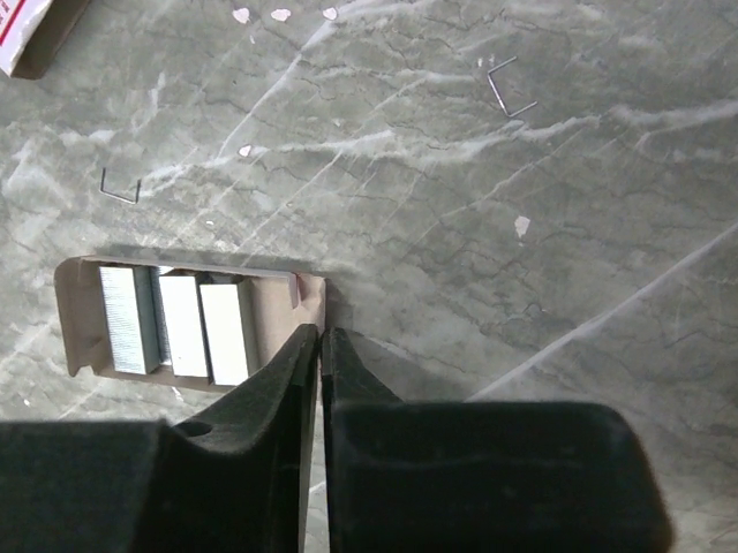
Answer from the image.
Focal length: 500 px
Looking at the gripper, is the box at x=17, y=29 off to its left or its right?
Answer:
Left.
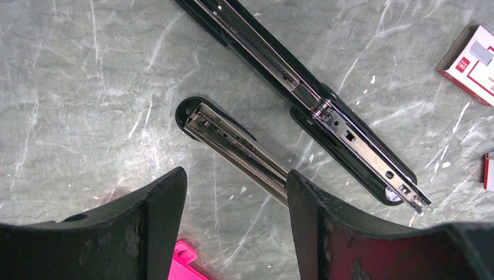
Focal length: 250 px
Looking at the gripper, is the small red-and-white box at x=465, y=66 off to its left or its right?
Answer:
Right.
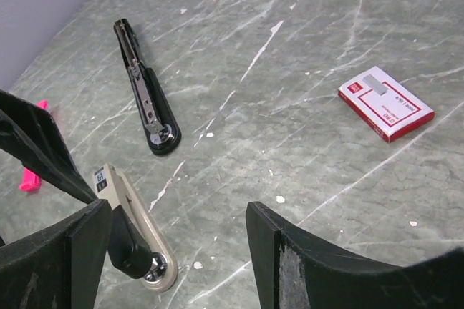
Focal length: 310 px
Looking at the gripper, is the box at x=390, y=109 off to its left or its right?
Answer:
Right.
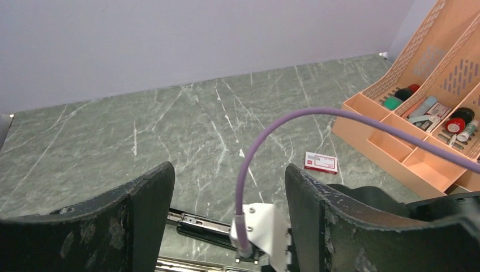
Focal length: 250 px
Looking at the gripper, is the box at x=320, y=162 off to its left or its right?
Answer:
Right.
